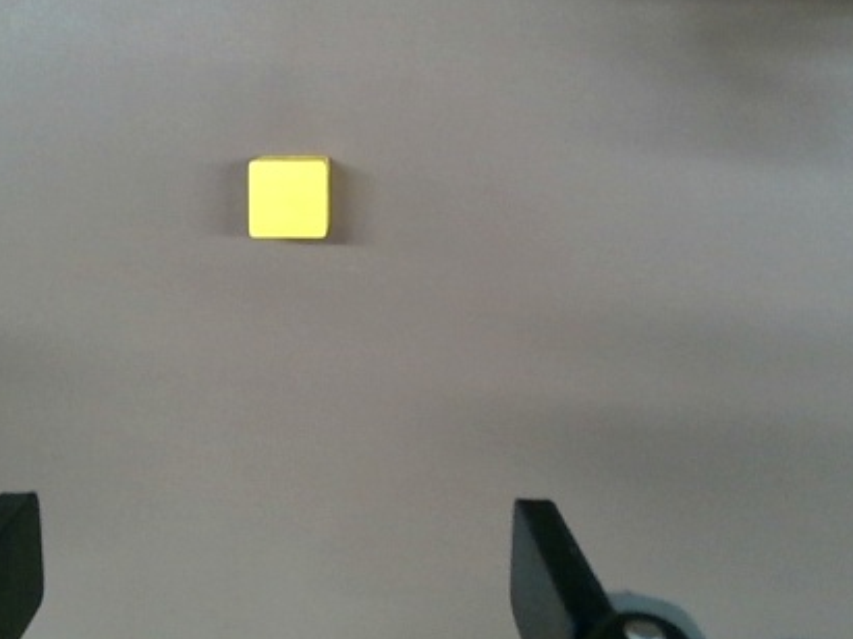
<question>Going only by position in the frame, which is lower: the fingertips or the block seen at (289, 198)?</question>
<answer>The fingertips.</answer>
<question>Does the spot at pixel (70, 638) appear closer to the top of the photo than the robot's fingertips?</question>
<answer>No.</answer>
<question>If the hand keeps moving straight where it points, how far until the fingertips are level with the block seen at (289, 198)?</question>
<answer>Roughly 35.5 centimetres.</answer>
